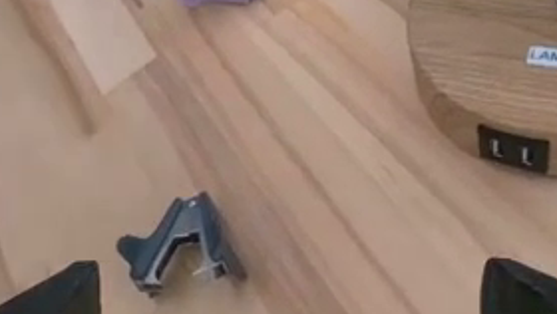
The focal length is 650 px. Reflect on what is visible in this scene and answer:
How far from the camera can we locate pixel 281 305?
28.6 cm

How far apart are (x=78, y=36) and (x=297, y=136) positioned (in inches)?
7.71

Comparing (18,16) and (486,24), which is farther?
(18,16)

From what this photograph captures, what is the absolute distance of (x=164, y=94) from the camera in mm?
382

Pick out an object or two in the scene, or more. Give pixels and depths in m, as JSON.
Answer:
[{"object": "grey staple remover", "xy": [178, 237], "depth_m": 0.302}]

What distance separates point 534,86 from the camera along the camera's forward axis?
268 millimetres

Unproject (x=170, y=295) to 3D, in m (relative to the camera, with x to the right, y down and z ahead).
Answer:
(-0.052, 0.067, 0.306)

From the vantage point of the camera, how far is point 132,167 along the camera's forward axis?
35.7 cm

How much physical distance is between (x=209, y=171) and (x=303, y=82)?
70 millimetres

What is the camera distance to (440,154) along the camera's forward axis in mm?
301

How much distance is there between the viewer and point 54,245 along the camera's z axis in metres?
0.34

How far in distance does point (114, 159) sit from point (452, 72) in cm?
19.1

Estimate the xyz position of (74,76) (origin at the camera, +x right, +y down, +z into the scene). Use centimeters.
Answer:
(-13.5, -5.3, 41.9)

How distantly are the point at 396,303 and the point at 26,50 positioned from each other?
0.32 meters

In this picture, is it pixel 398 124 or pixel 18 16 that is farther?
pixel 18 16

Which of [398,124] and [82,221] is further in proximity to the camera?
[82,221]

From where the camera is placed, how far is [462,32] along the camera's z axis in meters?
0.29

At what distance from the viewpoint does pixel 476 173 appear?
290 mm
